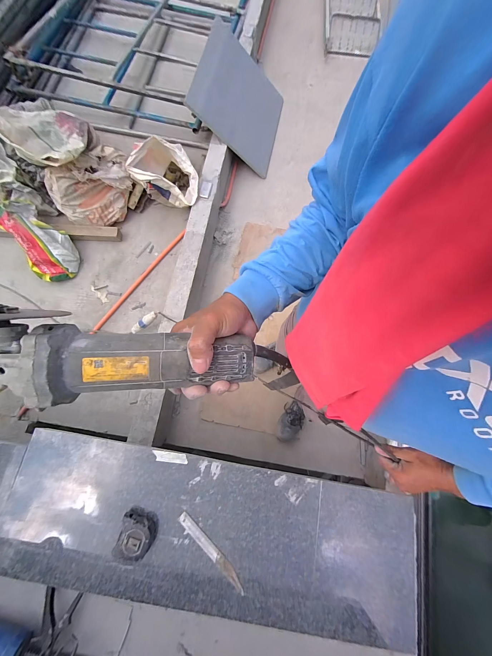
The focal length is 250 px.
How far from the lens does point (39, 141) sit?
1261 millimetres

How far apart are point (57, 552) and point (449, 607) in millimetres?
1195

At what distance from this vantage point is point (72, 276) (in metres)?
1.496

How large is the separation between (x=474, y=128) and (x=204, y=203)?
1.472 metres

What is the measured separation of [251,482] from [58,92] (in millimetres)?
2734

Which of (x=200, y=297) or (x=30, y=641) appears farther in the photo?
(x=200, y=297)

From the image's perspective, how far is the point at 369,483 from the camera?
1.235 metres

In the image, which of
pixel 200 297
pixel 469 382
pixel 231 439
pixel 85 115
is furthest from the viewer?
pixel 85 115

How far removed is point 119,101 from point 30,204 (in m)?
1.077

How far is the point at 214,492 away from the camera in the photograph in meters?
0.675

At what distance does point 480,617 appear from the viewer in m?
0.786

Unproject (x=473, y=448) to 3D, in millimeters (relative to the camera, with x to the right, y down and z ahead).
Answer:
(182, 96, 202)

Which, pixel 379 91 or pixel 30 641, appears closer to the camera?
pixel 379 91

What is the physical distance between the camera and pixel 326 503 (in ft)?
2.216

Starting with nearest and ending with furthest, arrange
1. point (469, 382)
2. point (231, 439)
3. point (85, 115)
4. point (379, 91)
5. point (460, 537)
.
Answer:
1. point (379, 91)
2. point (469, 382)
3. point (460, 537)
4. point (231, 439)
5. point (85, 115)

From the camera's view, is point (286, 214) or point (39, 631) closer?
point (39, 631)

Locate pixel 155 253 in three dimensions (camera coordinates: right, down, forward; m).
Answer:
(-0.562, -0.463, 1.571)

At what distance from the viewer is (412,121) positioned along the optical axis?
145 millimetres

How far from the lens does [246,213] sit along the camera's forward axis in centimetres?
161.6

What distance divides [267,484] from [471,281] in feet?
2.327

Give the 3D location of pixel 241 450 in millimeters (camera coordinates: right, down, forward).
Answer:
(-24, 619, 1277)

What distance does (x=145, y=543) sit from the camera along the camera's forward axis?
600 mm

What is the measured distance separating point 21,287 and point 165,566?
5.433 ft
